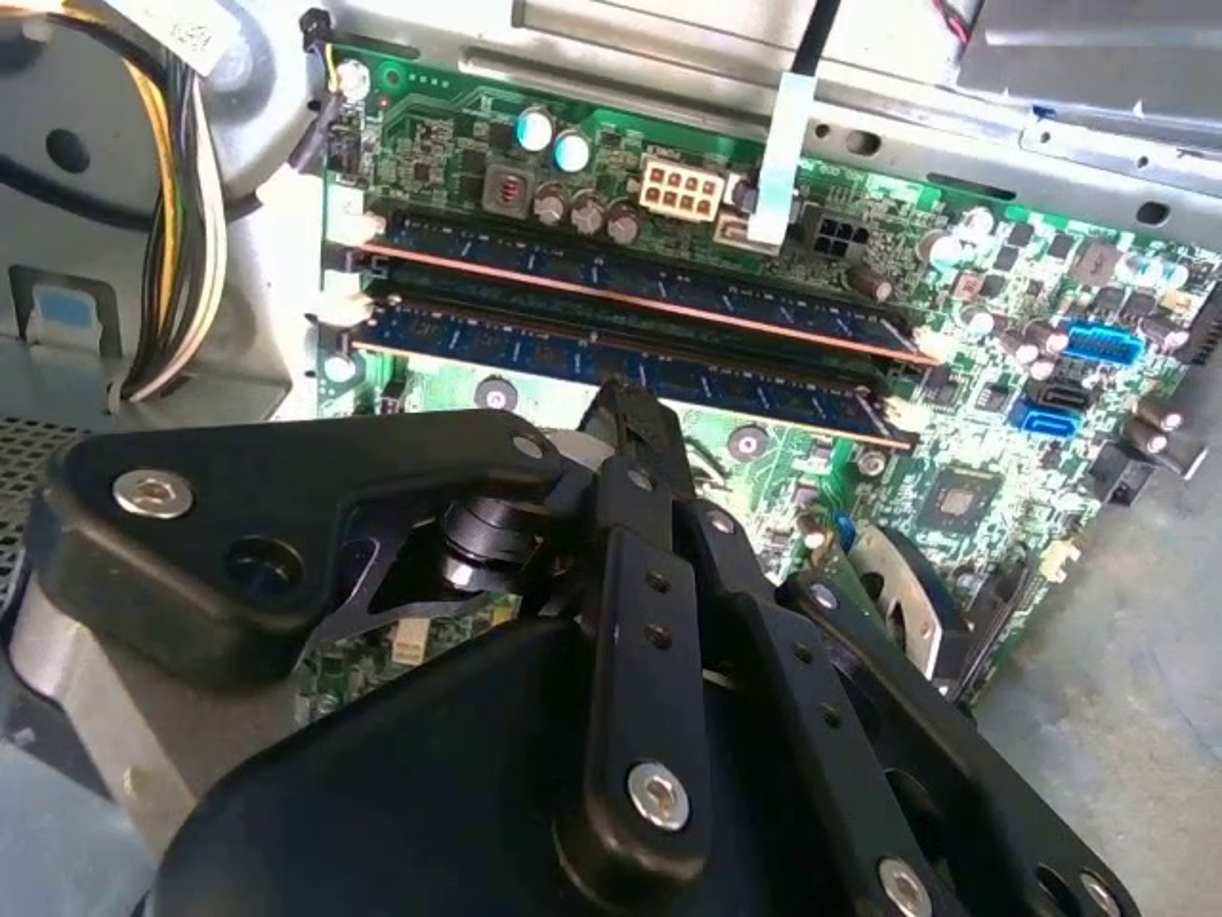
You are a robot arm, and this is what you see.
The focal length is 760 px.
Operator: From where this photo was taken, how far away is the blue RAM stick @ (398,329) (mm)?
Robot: Roughly 181mm
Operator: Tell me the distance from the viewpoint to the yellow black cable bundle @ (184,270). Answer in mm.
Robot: Roughly 190mm
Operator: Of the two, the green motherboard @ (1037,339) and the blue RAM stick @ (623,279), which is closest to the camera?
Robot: The blue RAM stick
